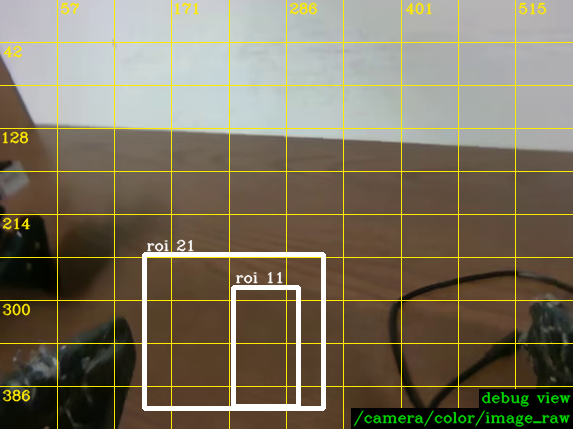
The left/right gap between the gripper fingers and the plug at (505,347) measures 133 mm to the right.
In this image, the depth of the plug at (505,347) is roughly 283 mm.
